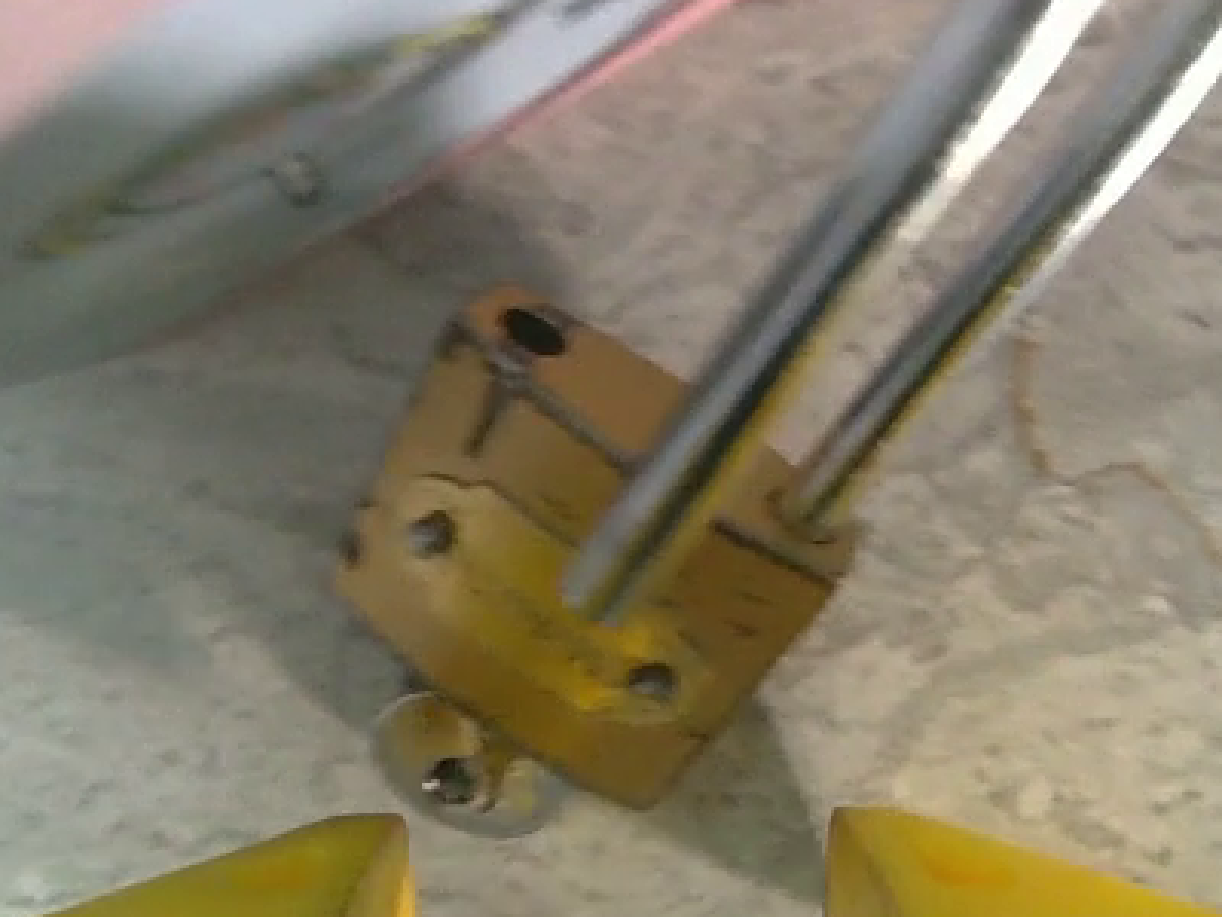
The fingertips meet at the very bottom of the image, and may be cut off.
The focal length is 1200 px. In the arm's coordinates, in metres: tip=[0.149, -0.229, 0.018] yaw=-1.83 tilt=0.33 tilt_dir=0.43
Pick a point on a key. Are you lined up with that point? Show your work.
Key: at (453, 765)
Where the gripper would land: (626, 841)
Gap right in the picture ≈ -0.013 m
Gap up in the picture ≈ 0.007 m
Picture right, in the arm's axes = (cos(yaw), sin(yaw)) = (cos(-1.83), sin(-1.83)) = (-0.256, -0.967)
Picture up, in the arm's axes = (-sin(yaw), cos(yaw)) = (0.967, -0.256)
Move = gap right × picture right + gap up × picture up = -0.013 × (-0.256, -0.967) + 0.007 × (0.967, -0.256) = (0.010, 0.011) m
Target = tip + move = (0.149, -0.229) + (0.010, 0.011) = (0.159, -0.218) m
Distance to move = √(0.010² + 0.011²) = 0.015 m
Lined up (within 0.02 m)? 0.015 < 0.02, so yes
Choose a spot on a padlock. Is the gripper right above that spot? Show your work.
Padlock: at (588, 573)
Where the gripper would land: (626, 841)
Gap right in the picture ≈ 0.000 m
Gap up in the picture ≈ 0.027 m
Picture right, in the arm's axes = (cos(yaw), sin(yaw)) = (cos(-1.83), sin(-1.83)) = (-0.256, -0.967)
Picture up, in the arm's axes = (-sin(yaw), cos(yaw)) = (0.967, -0.256)
Move = gap right × picture right + gap up × picture up = 0.000 × (-0.256, -0.967) + 0.027 × (0.967, -0.256) = (0.026, -0.007) m
Target = tip + move = (0.149, -0.229) + (0.026, -0.007) = (0.175, -0.236) m
Distance to move = √(0.026² + (-0.007)²) = 0.027 m
Lined up (within 0.02 m)? 0.027 ≥ 0.02, so no
